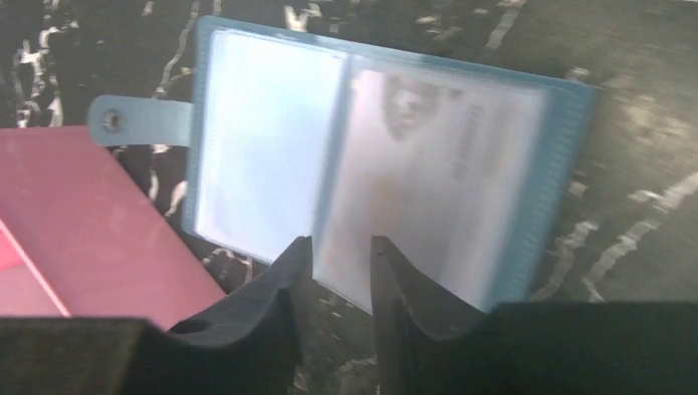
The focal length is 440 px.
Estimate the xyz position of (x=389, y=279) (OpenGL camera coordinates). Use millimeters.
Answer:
(9, -19, -101)

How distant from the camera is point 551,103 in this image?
0.147m

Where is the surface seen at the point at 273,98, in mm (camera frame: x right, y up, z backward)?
(-33, 43, -188)

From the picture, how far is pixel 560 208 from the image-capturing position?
6.02 inches

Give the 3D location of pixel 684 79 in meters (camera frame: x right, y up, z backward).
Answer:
(0.102, 0.036, -0.131)

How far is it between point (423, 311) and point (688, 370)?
5.1 centimetres

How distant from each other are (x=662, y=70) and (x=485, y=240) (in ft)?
0.257

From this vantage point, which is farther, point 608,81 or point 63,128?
point 63,128

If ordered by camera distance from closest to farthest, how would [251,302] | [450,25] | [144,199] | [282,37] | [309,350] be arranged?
[251,302] < [450,25] < [282,37] < [309,350] < [144,199]

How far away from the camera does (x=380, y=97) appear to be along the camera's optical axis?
0.550 feet

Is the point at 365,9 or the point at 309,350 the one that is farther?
the point at 309,350

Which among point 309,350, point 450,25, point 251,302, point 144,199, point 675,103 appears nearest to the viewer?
point 251,302

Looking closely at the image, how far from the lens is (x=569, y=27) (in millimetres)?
140

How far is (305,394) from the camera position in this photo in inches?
8.67

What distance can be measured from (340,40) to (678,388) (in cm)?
16.4

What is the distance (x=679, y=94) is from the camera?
13.2cm

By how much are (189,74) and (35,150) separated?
0.274ft

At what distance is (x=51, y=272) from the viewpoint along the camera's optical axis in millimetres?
172

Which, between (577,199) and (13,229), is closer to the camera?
(577,199)

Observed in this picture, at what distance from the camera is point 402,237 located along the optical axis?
6.90 inches

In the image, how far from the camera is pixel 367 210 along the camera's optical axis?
0.588 ft

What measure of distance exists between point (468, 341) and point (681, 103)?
135 millimetres

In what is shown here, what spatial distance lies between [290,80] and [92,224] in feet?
0.378
